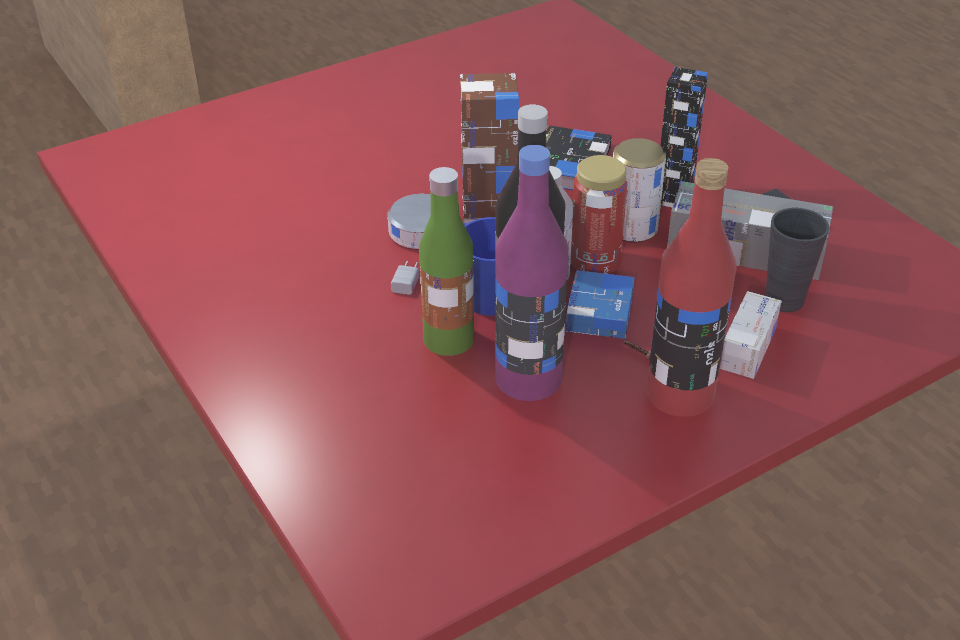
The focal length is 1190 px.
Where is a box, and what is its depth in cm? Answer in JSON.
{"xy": [487, 139], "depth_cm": 149.7}
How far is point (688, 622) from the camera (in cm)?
201.0
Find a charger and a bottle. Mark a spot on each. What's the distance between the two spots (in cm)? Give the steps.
Charger: pixel (405, 279), depth ≈ 147.1 cm
Bottle: pixel (446, 270), depth ≈ 130.8 cm
Difference in the image plane ≈ 5.5 cm
Depth difference = 147.1 - 130.8 = 16.3 cm
Total distance = √(difference in the image plane² + depth difference²) = √(5.5² + 16.3²) = 17.2 cm
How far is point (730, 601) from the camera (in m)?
2.04
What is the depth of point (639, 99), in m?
1.83
